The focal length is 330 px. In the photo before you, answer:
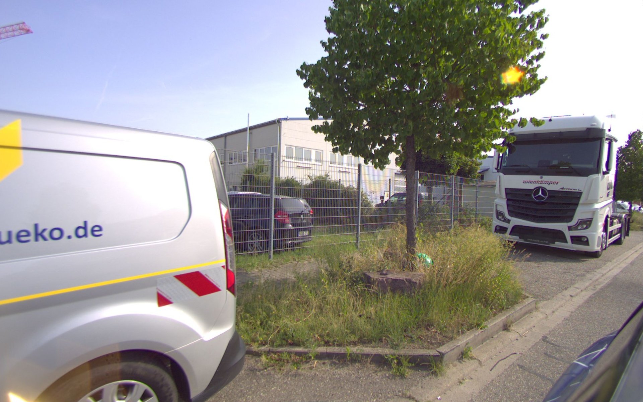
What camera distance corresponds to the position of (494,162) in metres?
10.2

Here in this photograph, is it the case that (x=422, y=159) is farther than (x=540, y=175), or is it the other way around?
(x=422, y=159)

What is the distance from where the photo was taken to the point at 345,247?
7.83 m

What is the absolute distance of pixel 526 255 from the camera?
8.32 m

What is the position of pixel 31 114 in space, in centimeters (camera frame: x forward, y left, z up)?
(155, 133, 37)

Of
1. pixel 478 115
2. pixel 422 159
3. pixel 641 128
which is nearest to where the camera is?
pixel 478 115

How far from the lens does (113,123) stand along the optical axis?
1775 mm

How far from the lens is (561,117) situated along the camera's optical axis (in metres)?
8.85

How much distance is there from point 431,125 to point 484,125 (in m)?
0.62

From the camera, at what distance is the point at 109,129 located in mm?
1675

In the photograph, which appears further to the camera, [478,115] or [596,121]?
[596,121]

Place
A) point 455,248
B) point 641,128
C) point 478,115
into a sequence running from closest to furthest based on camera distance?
1. point 478,115
2. point 455,248
3. point 641,128

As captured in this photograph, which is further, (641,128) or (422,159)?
(641,128)

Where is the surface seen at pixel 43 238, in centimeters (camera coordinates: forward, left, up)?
(142, 117, -17)

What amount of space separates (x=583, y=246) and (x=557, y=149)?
244cm

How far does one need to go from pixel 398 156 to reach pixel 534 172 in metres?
5.71

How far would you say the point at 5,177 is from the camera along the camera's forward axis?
138cm

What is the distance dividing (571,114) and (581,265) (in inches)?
156

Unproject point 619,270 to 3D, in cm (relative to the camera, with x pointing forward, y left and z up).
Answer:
(732, -666, -156)

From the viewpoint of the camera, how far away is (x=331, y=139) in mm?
5136

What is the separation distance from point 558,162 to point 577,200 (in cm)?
101

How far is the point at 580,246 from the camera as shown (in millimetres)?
8255

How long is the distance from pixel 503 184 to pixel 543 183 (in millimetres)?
1007
